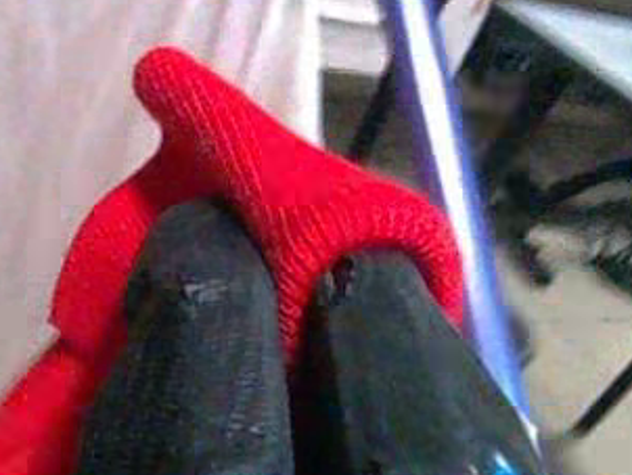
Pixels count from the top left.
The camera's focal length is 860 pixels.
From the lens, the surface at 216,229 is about 77 millimetres away.
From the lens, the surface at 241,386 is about 63 millimetres away.
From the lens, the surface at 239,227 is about 78 millimetres away.
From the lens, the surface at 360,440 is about 63 millimetres away.
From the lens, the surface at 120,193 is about 110 millimetres away.
